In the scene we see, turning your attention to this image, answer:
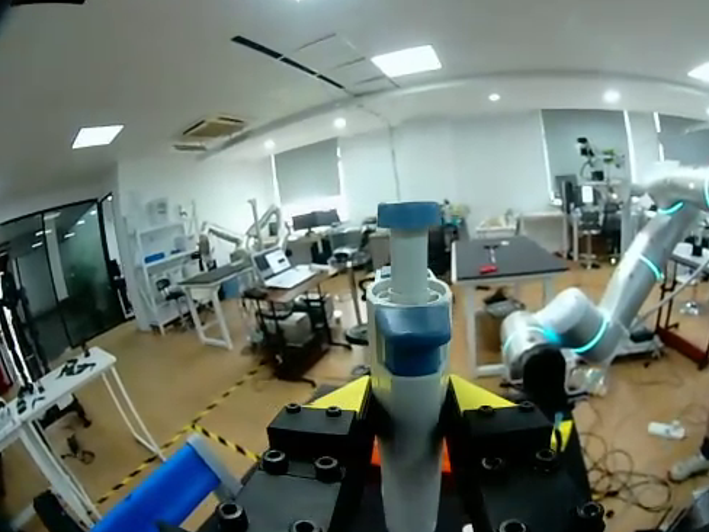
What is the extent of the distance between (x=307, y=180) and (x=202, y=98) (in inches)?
130.62

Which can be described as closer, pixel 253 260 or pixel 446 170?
pixel 253 260

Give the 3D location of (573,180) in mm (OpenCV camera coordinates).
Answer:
(3553, -1440, 4033)

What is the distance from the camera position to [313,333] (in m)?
2.85

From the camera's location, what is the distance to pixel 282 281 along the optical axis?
90.49 inches

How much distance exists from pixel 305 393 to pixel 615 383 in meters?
2.15

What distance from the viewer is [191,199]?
4.62m

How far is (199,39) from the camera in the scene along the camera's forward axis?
5.077 feet

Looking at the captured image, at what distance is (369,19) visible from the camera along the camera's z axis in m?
1.75

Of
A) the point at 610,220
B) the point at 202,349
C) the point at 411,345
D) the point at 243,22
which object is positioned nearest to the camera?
the point at 411,345

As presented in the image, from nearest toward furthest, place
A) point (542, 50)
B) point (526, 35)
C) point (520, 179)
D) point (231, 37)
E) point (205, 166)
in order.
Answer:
point (231, 37) → point (526, 35) → point (542, 50) → point (520, 179) → point (205, 166)

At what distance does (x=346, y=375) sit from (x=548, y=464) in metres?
2.31

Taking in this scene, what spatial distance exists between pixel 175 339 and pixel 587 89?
6.31 m

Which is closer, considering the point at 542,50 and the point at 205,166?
the point at 542,50

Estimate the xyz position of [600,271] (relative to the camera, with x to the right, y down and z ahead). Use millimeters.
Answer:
(3309, 77, 3223)

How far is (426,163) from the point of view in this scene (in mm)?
4902

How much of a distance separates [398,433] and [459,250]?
246.2cm

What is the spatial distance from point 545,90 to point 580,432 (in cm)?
402.0

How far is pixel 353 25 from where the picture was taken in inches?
71.68

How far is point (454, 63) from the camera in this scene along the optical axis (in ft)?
8.65

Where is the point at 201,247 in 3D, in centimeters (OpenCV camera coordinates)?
(-151.6, -17.1, 276.8)

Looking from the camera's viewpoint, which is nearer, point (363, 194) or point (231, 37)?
point (231, 37)

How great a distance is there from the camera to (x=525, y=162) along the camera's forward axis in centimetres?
428.4
